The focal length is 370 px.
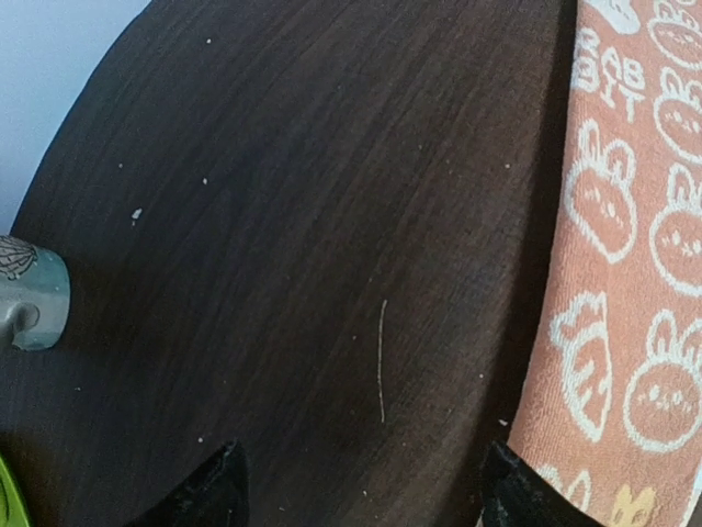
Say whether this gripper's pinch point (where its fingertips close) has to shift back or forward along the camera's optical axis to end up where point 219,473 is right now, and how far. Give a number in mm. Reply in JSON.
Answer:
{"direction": "back", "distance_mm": 18}

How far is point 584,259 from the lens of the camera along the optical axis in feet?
0.435

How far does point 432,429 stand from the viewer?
152mm

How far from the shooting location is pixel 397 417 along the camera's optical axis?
0.512 ft

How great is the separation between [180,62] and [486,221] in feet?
0.797

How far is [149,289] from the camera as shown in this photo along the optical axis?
0.631 ft

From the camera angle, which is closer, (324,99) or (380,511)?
(380,511)

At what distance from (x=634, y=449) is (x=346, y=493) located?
14.0 cm

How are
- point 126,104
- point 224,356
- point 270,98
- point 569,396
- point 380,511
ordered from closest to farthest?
1. point 569,396
2. point 380,511
3. point 224,356
4. point 270,98
5. point 126,104

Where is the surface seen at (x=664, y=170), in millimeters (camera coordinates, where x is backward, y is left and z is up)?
(-142, -158, 54)

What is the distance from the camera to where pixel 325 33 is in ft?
0.657

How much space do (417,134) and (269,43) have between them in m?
0.126

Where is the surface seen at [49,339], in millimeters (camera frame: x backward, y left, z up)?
(-195, 221, -46)

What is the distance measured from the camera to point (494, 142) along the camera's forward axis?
0.553ft

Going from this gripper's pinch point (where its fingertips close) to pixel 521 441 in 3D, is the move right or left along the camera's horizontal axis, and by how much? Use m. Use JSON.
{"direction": "right", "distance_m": 0.061}

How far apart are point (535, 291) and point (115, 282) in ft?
0.784

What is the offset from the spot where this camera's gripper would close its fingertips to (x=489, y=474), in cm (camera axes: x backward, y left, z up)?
(0.7, -3.4, -0.2)

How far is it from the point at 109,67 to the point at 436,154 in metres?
0.305

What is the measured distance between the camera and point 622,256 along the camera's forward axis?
0.141 m

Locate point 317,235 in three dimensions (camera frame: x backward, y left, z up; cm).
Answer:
(-17.7, 2.1, 1.9)

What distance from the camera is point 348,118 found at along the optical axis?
18.6cm

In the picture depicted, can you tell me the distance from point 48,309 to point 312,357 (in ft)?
0.617

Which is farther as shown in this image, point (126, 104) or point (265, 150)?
point (126, 104)

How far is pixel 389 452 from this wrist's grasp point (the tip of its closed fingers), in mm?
68

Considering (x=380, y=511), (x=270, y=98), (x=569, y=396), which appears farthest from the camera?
(x=270, y=98)

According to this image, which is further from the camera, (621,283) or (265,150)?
(265,150)

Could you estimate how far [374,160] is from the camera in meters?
0.178
